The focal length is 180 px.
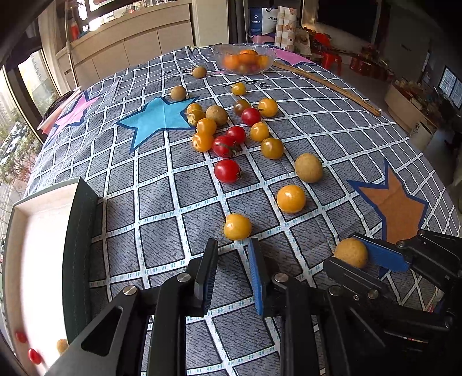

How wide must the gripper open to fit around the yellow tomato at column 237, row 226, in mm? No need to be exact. 20 millimeters
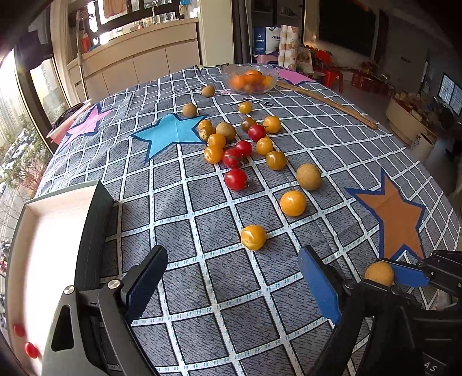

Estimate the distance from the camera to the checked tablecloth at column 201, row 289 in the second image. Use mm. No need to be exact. 123 millimeters
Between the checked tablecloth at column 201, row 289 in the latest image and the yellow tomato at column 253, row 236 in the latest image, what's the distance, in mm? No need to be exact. 57 millimeters
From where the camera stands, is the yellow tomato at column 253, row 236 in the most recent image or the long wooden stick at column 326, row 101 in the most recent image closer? the yellow tomato
